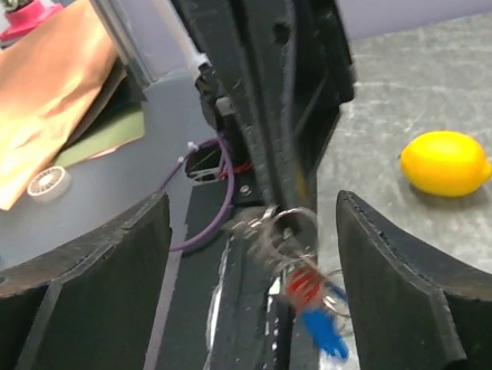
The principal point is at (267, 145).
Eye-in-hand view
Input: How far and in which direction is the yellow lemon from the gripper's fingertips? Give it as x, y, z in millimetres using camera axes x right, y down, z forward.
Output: (184, -2, 283)
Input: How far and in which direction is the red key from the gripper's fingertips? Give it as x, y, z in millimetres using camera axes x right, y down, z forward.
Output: (21, 41, 37)
